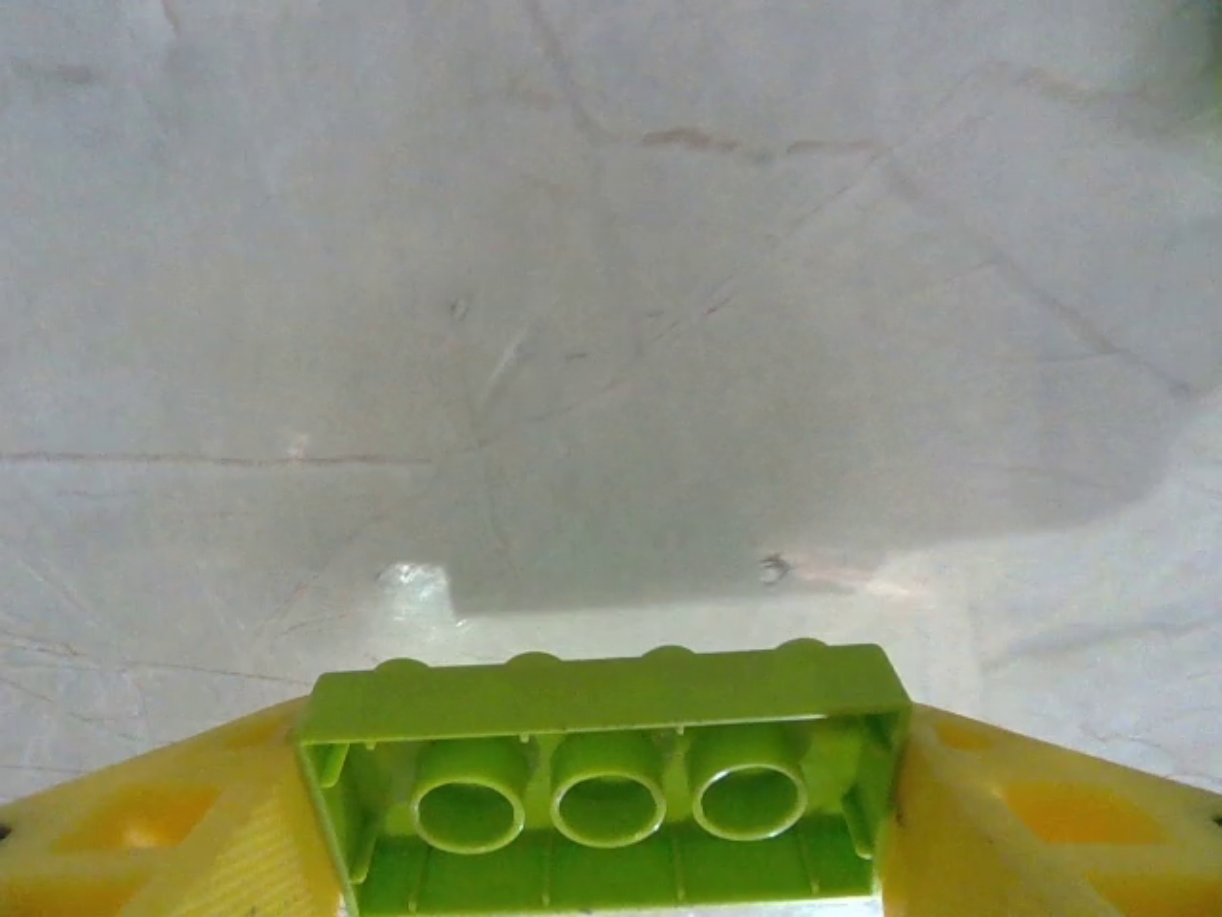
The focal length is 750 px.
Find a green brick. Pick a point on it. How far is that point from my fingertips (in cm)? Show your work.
Where the fingertips would meet: pixel (606, 744), depth ≈ 9.3 cm
Green brick: pixel (673, 774), depth ≈ 8.6 cm
Forward = object depth − fingertip depth = 8.6 − 9.3 = -0.7 cm
Right of the fingertips ≈ 0.8 cm
Down from the fingertips ≈ 0.1 cm
Straight-line distance = √(forward² + right² + down²) = √((-0.7)² + 0.8² + 0.1²) = 1.1 cm
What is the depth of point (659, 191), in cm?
9.3
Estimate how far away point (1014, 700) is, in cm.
12.8
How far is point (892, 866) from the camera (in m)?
0.087
